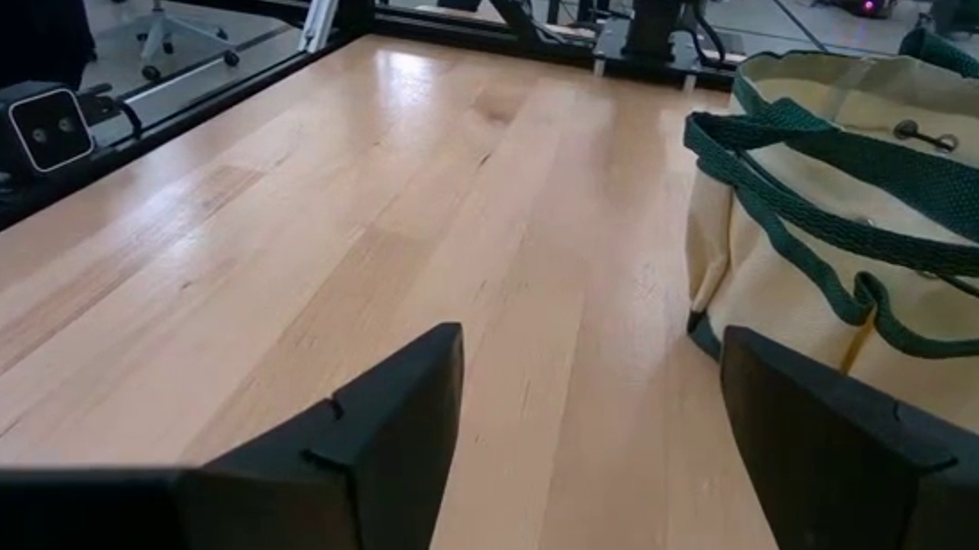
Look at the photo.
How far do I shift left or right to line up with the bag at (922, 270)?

95 millimetres right, more or less.

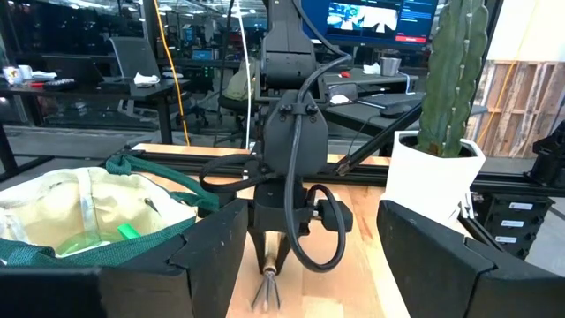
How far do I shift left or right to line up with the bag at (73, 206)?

216 millimetres left, more or less.

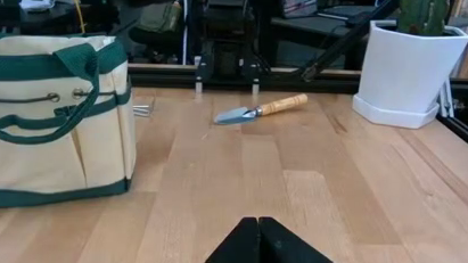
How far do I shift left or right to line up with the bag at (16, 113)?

183 millimetres left, more or less.

